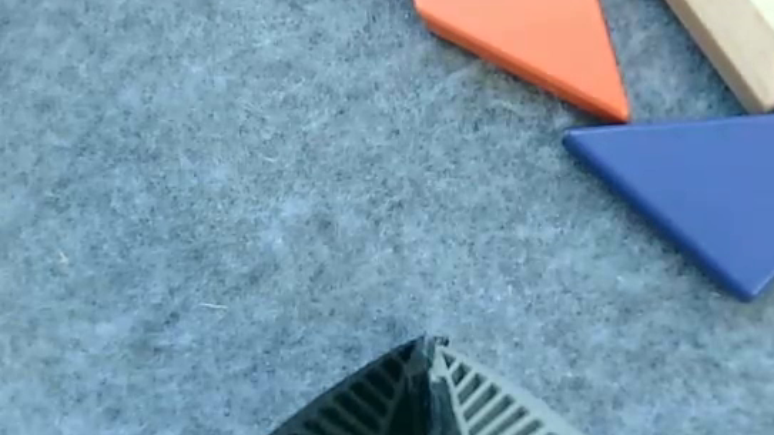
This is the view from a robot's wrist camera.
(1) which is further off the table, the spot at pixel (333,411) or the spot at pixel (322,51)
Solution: spot at pixel (333,411)
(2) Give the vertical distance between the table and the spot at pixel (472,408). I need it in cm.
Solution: 3.2
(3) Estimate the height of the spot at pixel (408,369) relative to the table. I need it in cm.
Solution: 1.8
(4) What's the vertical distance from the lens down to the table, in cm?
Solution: 13.5
